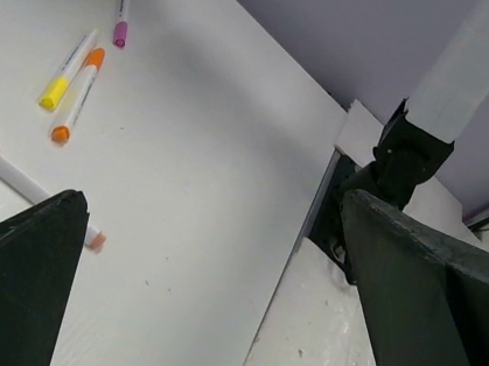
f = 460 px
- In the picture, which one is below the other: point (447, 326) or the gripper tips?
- point (447, 326)
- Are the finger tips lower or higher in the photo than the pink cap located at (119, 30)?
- lower
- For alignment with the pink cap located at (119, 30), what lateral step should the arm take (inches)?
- 4.3 inches to the left
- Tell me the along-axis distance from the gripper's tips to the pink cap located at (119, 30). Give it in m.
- 0.315 metres
